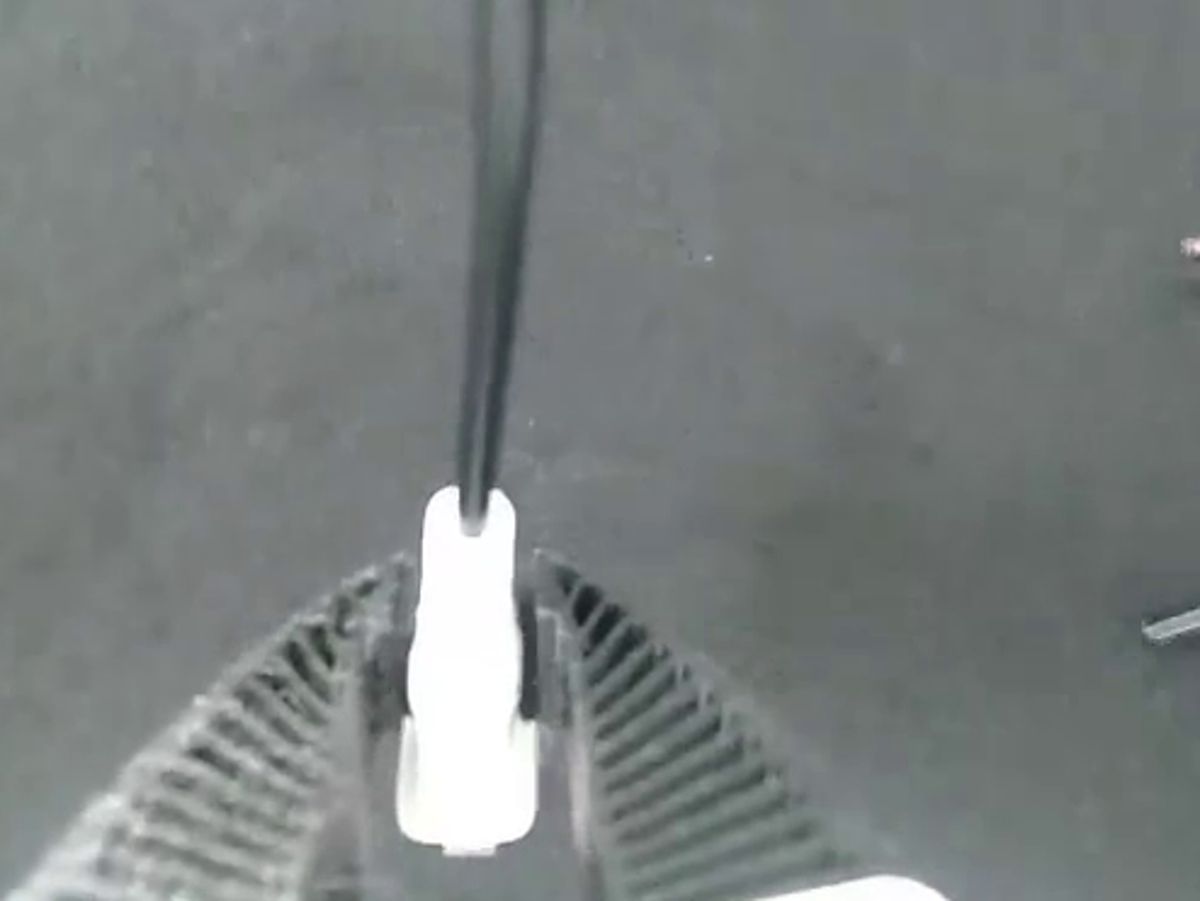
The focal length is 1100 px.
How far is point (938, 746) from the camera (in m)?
0.209
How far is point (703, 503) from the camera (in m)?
0.215
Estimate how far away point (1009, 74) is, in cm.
22.8
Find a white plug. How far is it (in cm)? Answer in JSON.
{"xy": [470, 746], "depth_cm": 11.9}
